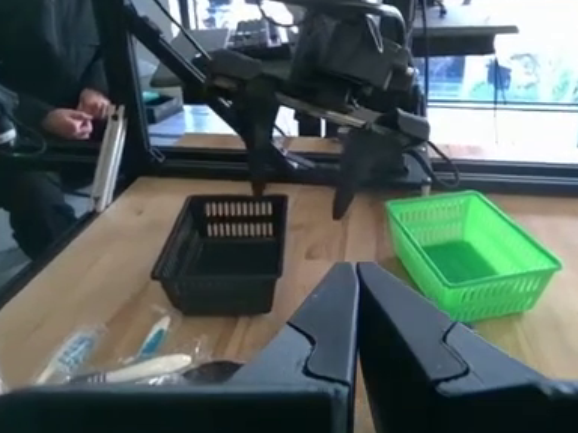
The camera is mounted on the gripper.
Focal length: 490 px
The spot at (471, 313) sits 41.7 cm from the camera.
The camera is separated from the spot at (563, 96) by 321.4 cm.
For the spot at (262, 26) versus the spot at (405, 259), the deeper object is the spot at (262, 26).
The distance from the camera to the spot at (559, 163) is 67.8 cm.
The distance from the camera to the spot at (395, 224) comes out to 49.0 cm.
